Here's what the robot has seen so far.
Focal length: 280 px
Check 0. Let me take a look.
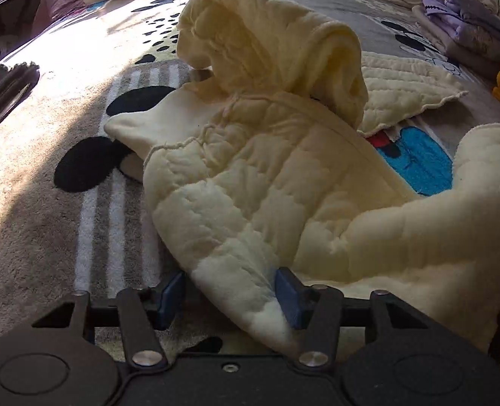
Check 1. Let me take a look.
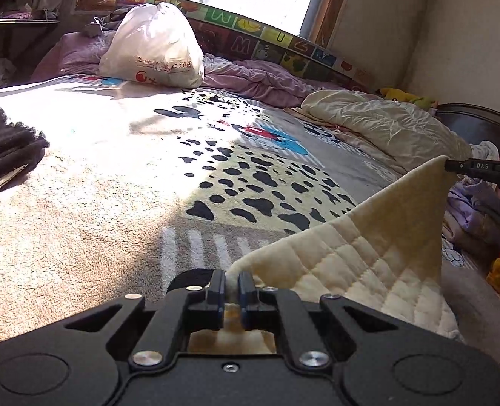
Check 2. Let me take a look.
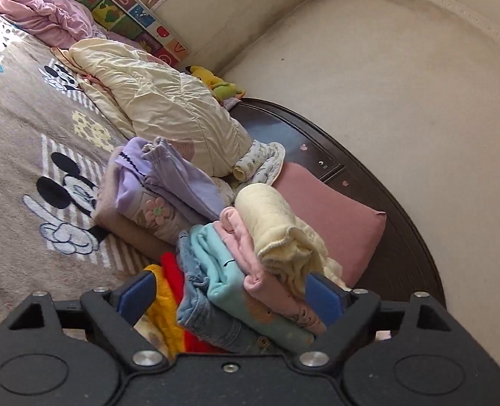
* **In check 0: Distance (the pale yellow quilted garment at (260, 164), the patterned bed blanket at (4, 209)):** 22.5 cm
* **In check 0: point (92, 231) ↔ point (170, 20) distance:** 46.4 cm
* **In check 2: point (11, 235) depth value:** 25.0 cm
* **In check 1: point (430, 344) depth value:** 5.7 cm
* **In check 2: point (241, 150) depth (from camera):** 115.5 cm
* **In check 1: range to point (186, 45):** 85.9 cm
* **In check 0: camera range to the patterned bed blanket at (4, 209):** 17.8 cm
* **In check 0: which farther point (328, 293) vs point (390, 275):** point (390, 275)
